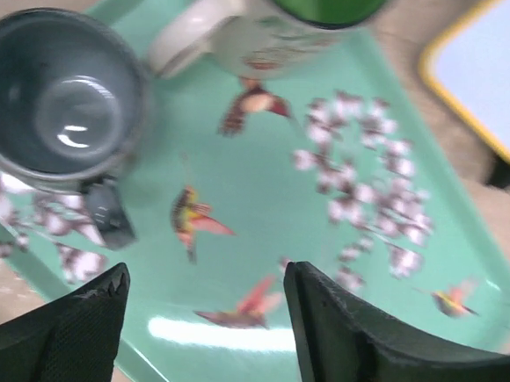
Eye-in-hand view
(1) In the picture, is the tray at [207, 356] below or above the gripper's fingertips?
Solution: below
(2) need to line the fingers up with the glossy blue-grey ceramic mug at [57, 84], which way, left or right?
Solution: left
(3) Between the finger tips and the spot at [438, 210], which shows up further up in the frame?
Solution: the spot at [438, 210]
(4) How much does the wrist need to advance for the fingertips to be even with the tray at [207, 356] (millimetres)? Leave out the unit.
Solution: 32
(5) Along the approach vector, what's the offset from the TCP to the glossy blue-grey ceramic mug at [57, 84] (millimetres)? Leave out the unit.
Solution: 94
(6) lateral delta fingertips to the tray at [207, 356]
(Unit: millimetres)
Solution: left by 14
